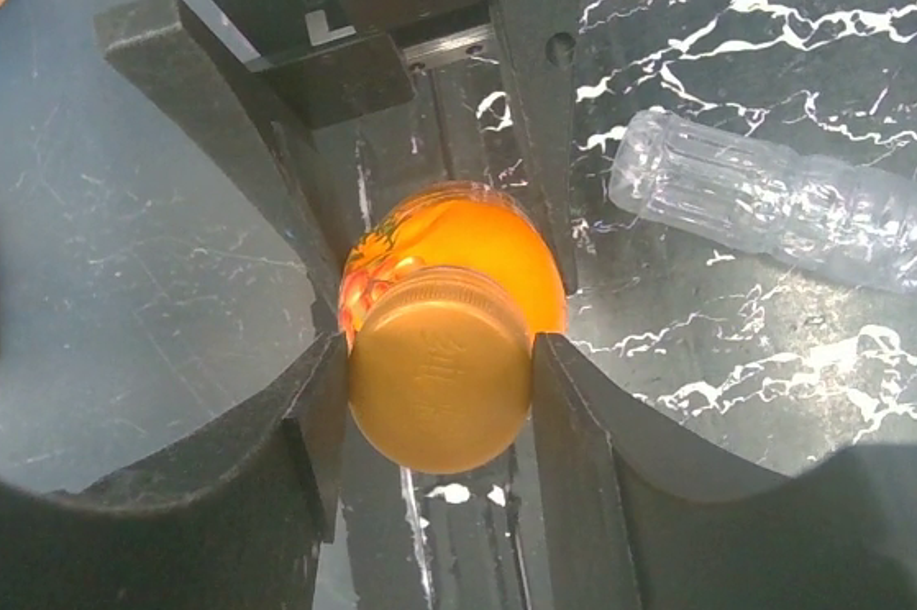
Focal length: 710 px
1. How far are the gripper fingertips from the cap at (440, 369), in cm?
It's 0.6 cm.
